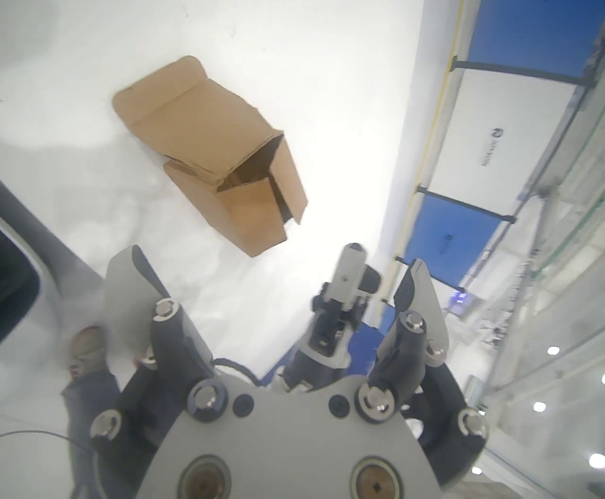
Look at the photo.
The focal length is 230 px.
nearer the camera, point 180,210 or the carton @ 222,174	carton @ 222,174
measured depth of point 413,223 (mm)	3528
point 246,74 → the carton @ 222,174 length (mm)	132
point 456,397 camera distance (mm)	73
